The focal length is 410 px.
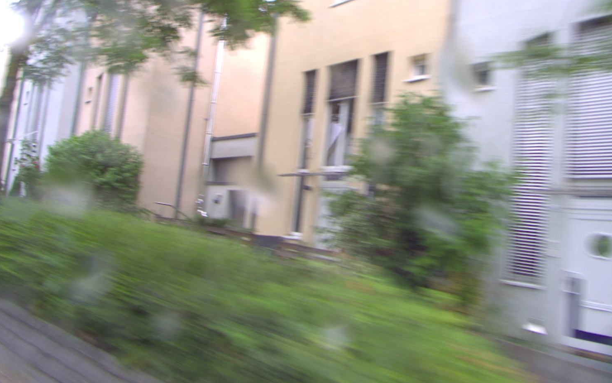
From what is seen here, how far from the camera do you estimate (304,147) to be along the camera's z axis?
10766mm

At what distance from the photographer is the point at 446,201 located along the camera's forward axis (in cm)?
612

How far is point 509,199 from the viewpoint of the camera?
6.59m

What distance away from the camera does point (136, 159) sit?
1144 centimetres

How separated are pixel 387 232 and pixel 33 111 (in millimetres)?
17025

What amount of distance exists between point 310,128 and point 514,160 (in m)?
6.57

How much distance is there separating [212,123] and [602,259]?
10.7 meters

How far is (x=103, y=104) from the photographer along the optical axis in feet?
46.8

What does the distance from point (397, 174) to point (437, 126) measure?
1173mm

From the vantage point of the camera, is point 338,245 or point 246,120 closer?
point 338,245

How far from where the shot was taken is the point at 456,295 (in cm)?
552

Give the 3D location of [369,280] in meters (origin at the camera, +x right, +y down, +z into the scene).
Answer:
(1.01, 1.37, 6.38)

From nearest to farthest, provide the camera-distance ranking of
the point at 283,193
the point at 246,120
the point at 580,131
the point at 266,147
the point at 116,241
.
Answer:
1. the point at 116,241
2. the point at 580,131
3. the point at 283,193
4. the point at 266,147
5. the point at 246,120

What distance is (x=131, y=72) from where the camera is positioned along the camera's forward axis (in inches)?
217

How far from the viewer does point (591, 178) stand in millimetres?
5919

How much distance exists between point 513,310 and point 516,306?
10 cm

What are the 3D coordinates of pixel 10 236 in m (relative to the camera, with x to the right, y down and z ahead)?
(-2.36, 0.35, 3.46)

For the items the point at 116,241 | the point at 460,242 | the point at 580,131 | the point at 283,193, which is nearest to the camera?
the point at 116,241

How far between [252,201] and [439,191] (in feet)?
20.3

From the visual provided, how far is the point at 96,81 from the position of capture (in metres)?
14.9

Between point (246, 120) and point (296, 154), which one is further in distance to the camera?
point (246, 120)

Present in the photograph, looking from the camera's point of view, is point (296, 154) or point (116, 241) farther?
point (296, 154)

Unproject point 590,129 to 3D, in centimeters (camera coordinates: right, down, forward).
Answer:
(439, -93, 601)
